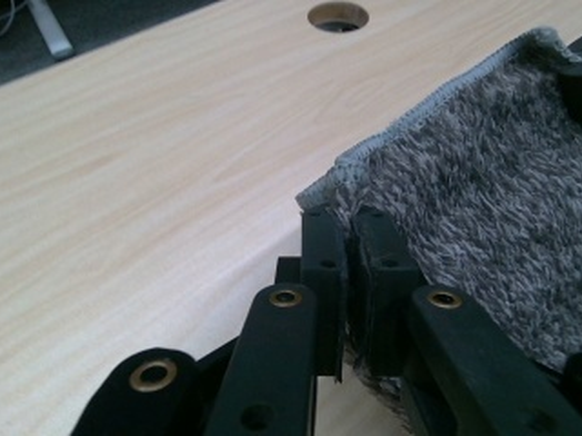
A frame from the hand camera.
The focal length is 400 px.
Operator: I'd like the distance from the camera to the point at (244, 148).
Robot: 0.240 meters
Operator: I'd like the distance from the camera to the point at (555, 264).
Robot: 0.119 meters
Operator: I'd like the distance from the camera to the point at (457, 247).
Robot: 0.110 meters
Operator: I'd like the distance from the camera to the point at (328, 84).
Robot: 0.272 meters
